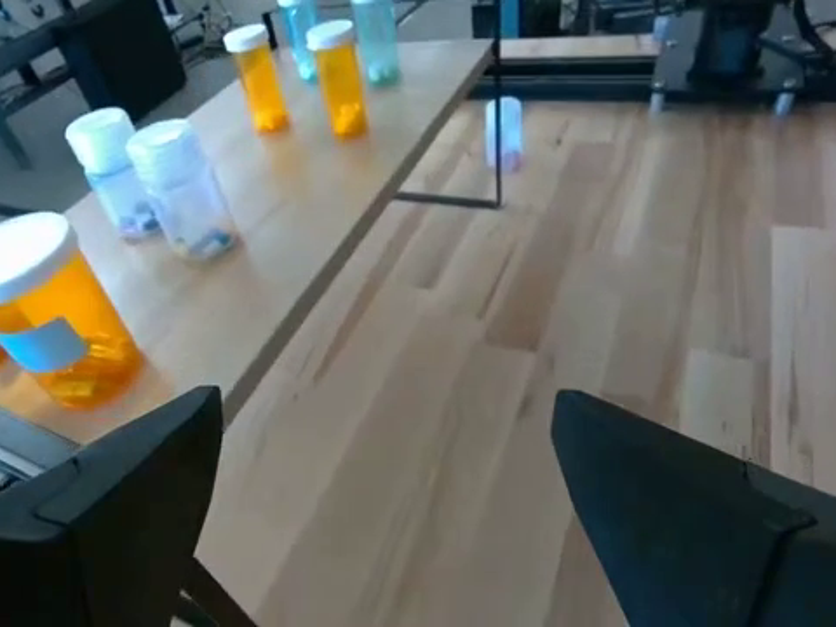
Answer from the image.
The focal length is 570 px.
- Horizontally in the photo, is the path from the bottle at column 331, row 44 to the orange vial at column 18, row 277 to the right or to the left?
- left
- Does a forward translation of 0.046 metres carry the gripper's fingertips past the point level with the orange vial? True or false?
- false
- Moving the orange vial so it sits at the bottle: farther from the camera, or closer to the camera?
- farther
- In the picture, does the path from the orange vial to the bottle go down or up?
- up
